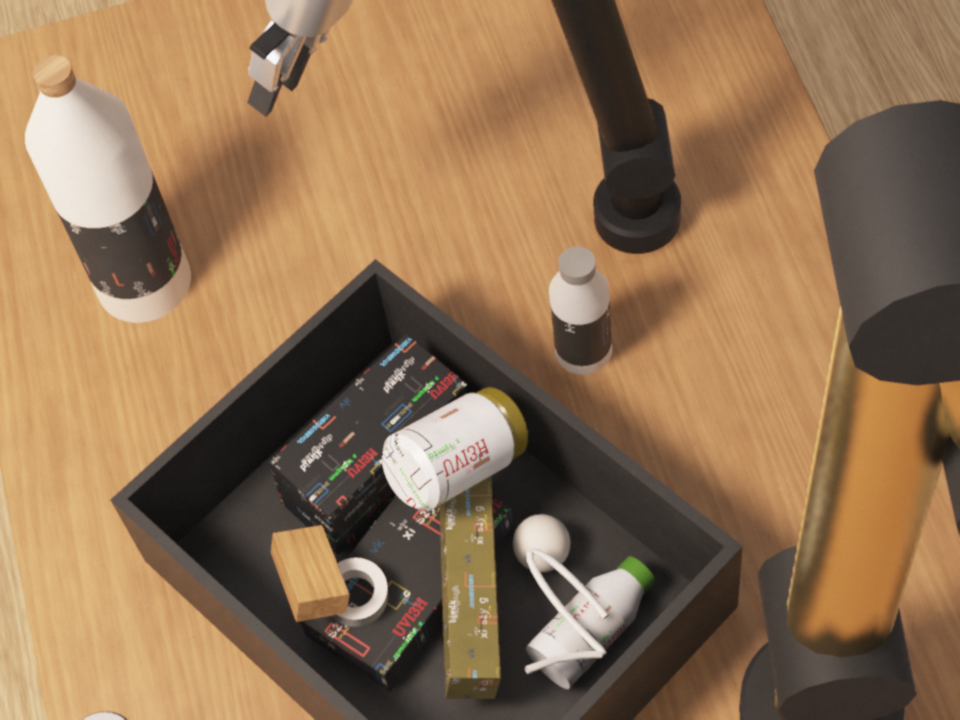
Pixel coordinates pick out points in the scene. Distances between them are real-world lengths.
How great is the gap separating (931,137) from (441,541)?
745 millimetres

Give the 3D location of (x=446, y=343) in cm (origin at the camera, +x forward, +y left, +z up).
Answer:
(163.4, 2.8, 1.4)

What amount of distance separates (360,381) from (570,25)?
0.340m

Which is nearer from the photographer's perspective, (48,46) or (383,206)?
(383,206)

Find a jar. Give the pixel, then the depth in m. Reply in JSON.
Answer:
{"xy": [454, 448], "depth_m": 1.511}

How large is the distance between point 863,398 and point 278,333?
2.689 ft

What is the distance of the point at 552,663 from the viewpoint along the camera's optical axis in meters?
1.509

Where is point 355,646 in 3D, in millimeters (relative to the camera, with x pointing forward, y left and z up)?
(1559, 99, -229)

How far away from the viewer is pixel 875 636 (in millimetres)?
1316

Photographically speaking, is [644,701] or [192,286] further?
[192,286]

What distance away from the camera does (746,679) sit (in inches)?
60.04

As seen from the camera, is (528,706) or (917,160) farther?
(528,706)

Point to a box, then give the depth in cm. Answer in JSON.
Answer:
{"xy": [470, 594], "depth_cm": 152.7}

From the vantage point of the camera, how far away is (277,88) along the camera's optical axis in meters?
1.542

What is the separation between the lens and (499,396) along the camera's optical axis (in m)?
1.557

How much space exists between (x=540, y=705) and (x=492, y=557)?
0.127m

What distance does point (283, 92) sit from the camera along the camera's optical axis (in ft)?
6.223

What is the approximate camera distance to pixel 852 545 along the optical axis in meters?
1.184

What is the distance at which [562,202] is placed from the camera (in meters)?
1.805
